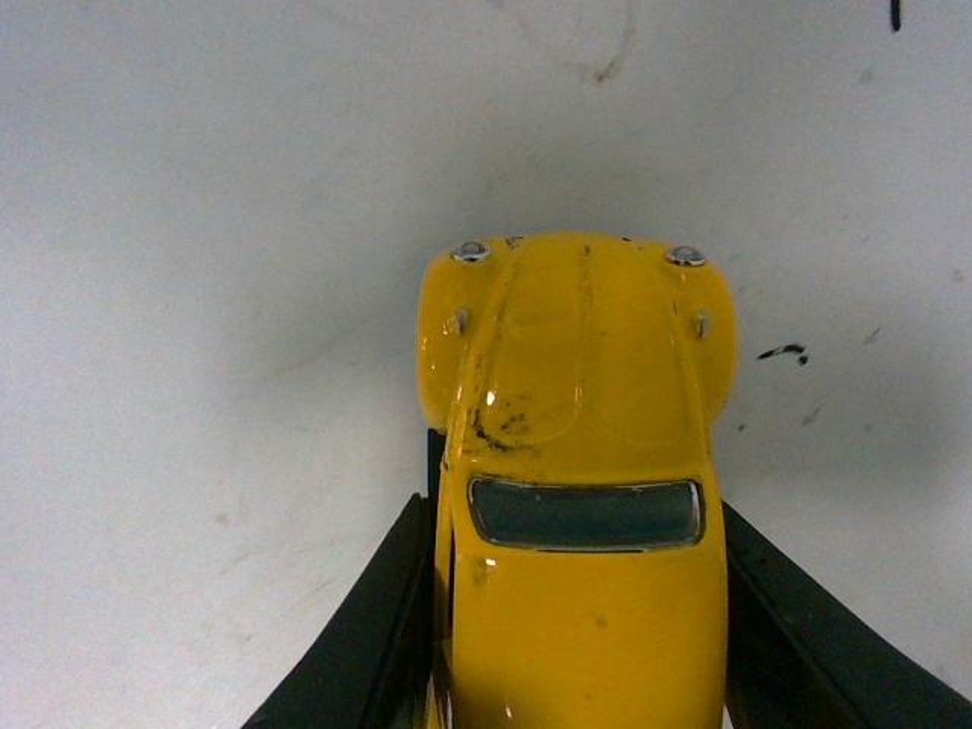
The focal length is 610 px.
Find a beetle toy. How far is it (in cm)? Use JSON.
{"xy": [577, 456], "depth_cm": 7.7}
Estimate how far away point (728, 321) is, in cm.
8.5
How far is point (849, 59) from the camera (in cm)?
11.2
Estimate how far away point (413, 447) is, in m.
0.108
